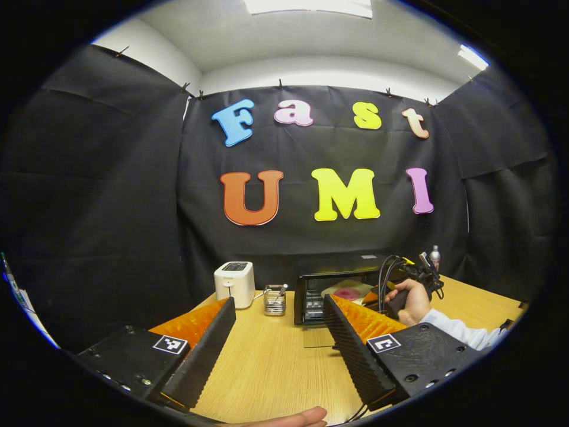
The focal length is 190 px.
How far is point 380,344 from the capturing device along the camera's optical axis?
5.8 centimetres

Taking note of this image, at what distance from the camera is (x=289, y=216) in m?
0.86

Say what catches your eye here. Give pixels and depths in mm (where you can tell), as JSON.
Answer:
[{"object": "plate", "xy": [345, 292]}, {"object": "oven", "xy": [318, 284]}, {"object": "small clear holder", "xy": [274, 299]}, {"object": "wooden table", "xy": [271, 367]}, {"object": "white toaster", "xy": [235, 283], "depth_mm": 550}]

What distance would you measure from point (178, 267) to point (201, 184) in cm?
47.1

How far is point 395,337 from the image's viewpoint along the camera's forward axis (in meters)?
0.06

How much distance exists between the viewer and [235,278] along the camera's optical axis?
21.64 inches

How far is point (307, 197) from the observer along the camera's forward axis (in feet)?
2.87

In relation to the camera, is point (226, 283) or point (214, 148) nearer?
point (226, 283)

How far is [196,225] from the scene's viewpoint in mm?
843

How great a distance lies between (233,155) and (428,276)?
978 millimetres

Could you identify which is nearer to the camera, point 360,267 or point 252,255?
point 360,267

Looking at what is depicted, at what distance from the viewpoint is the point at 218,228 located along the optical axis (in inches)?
33.60

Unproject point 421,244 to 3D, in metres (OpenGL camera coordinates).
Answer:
(0.722, -0.180, -0.793)

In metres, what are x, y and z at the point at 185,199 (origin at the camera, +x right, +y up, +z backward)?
(-0.481, 0.080, -0.834)

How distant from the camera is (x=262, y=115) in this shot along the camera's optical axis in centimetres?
92.4

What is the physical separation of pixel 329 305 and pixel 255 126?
1.02m

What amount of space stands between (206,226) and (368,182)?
0.83 meters
